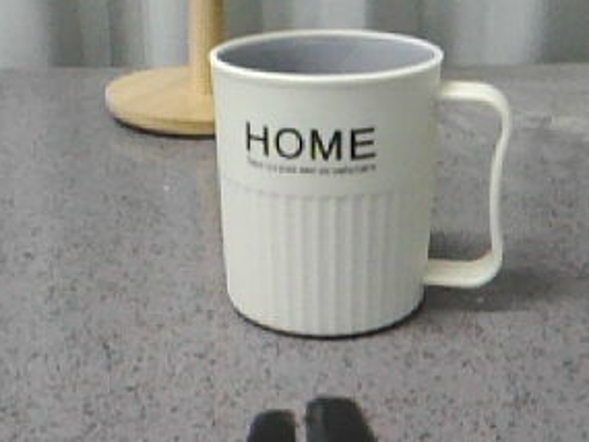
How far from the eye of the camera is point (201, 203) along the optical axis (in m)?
0.495

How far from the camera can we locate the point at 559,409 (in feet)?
1.063

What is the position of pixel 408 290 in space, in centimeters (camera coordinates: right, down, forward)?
(4.2, 2.6, 37.6)

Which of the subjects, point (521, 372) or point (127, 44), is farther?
point (127, 44)

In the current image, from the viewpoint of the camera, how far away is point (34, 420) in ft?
1.043

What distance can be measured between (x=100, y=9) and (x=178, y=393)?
0.519 meters

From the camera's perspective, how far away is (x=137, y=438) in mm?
308

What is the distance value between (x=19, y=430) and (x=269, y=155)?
11.9 centimetres

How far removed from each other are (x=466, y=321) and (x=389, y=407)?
0.229 feet

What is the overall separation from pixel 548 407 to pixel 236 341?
0.111m

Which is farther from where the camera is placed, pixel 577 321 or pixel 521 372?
pixel 577 321

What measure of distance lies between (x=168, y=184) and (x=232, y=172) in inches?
6.57

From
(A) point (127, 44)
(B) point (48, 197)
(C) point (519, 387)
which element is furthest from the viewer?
(A) point (127, 44)

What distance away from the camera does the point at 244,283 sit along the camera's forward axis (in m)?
0.372

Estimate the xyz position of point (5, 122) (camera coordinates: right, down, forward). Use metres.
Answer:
(-0.178, -0.060, 0.625)

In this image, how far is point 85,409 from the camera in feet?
1.060

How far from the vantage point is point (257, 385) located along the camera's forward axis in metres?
0.337

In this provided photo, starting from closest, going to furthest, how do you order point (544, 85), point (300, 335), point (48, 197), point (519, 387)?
point (519, 387) → point (300, 335) → point (48, 197) → point (544, 85)

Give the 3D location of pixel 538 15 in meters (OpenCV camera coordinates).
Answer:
(0.192, -0.162, 0.801)

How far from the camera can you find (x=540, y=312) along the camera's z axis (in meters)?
0.388

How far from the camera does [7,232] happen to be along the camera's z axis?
460 millimetres

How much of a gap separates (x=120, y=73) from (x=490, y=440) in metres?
0.517

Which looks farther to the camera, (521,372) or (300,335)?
(300,335)
